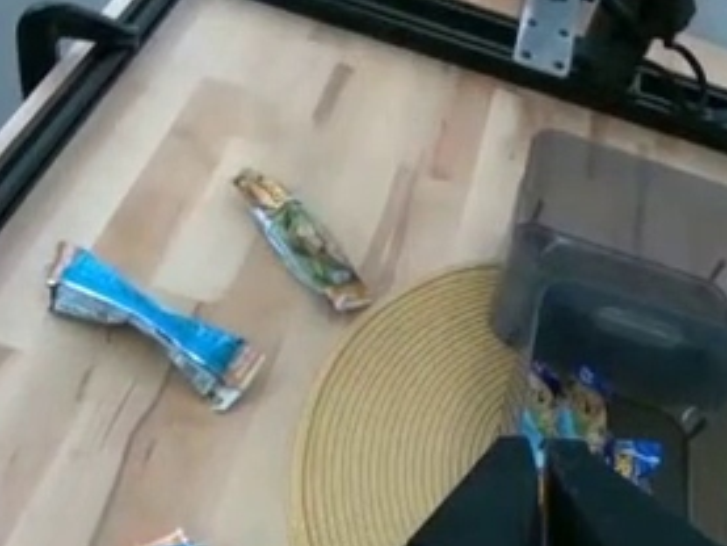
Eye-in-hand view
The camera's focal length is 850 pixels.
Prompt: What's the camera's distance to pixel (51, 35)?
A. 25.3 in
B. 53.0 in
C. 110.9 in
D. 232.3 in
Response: A

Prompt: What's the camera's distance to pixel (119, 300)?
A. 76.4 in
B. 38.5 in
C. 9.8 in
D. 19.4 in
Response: D

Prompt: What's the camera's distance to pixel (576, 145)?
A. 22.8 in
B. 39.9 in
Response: A

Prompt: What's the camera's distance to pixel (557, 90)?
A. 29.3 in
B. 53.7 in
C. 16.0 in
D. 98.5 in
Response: A

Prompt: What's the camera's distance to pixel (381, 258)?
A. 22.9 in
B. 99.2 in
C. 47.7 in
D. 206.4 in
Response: A

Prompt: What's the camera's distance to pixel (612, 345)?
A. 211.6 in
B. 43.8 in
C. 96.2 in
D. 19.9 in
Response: D

